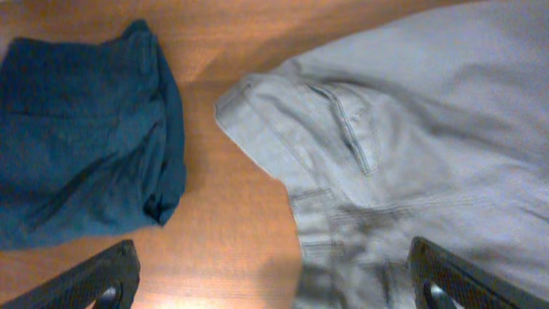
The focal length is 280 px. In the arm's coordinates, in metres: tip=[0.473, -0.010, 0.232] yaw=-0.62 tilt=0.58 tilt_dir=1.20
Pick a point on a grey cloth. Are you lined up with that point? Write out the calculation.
Grey cloth: pixel (393, 123)
Where the gripper would land: (306, 205)
Error right in the image ≈ 0.085 m
Error up in the image ≈ 0.082 m
Image right, in the arm's axes = (cos(yaw), sin(yaw)) = (cos(-0.62), sin(-0.62)) = (0.814, -0.581)
Image up, in the arm's axes = (-sin(yaw), cos(yaw)) = (0.581, 0.814)
Move = error right × image right + error up × image up = 0.085 × (0.814, -0.581) + 0.082 × (0.581, 0.814) = (0.117, 0.017) m
New position = tip + move = (0.473, -0.010) + (0.117, 0.017) = (0.590, 0.007) m
Distance to move = √(0.117² + 0.017²) = 0.118 m
Lined up (within 0.02 m)? 0.118 ≥ 0.02, so no
